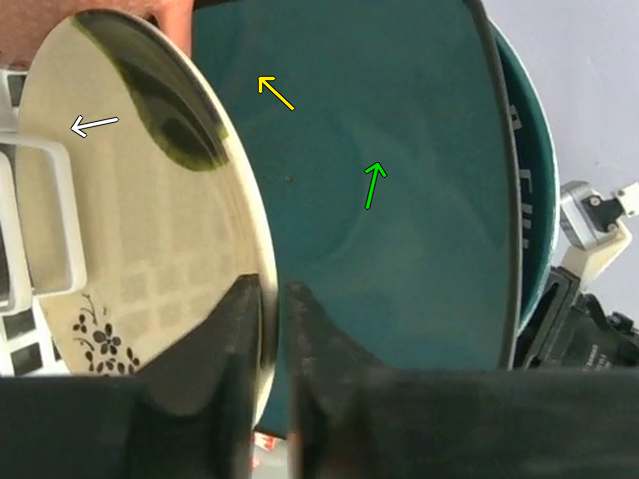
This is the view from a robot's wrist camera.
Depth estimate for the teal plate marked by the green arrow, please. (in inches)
8.0 inches.
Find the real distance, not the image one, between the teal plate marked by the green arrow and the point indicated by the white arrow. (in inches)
4.3 inches.
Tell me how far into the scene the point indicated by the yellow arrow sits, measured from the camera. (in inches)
8.4 inches.
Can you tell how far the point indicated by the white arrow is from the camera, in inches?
7.4 inches.
